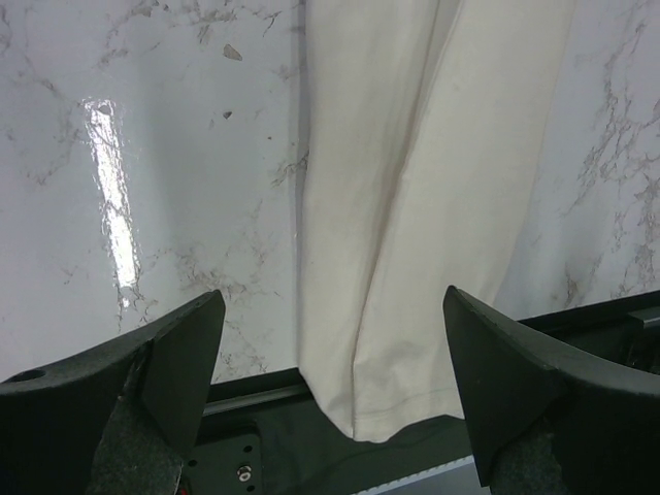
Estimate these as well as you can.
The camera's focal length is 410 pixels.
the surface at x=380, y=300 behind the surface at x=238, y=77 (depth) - 3.3 inches.
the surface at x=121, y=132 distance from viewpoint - 8.6 inches.
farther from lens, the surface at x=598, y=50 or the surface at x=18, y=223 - The surface at x=598, y=50.
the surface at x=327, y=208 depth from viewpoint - 10.8 inches.
